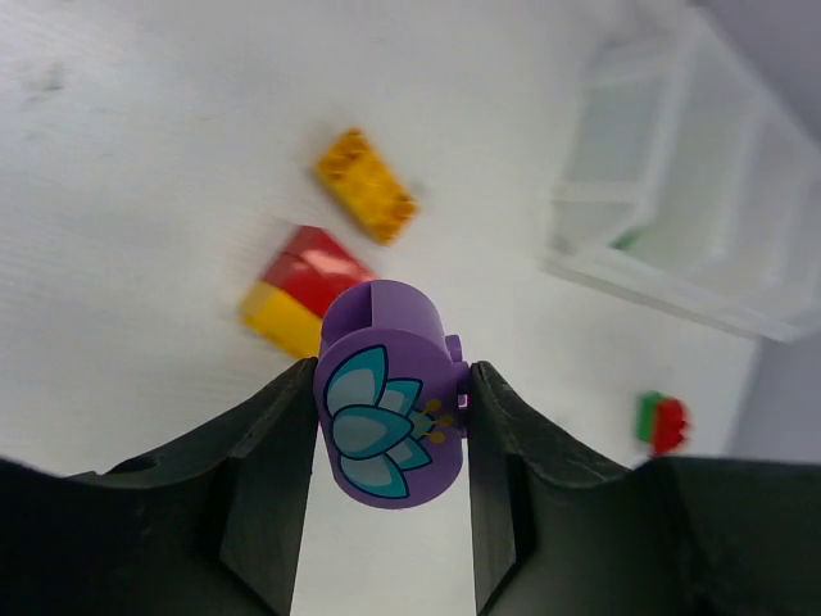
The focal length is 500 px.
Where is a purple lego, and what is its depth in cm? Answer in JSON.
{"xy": [391, 377], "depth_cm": 12.8}
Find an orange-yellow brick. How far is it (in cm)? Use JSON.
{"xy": [272, 313], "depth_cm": 24.4}
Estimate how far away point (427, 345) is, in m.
0.126
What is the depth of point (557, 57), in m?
0.360
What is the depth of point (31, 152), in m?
0.203
